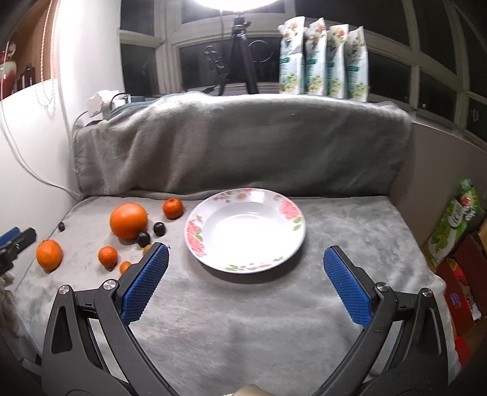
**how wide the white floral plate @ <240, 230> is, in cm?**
17.7

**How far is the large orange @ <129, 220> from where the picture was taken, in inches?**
10.7

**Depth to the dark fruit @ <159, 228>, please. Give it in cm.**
29.7

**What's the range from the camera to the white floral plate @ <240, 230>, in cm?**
29.8

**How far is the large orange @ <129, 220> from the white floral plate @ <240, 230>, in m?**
0.191

